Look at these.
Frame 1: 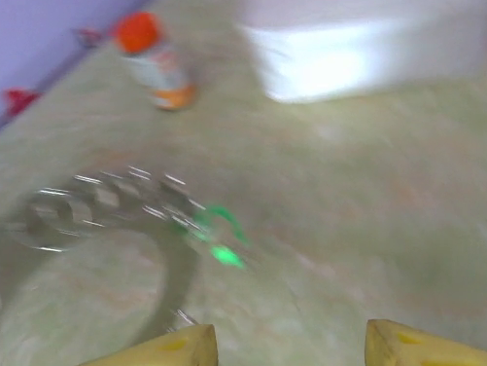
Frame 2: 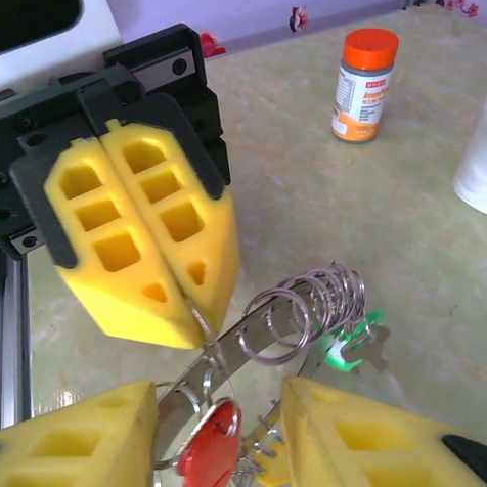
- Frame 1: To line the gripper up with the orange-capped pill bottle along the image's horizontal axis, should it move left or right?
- left
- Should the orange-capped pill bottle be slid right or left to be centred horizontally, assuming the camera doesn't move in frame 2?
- left
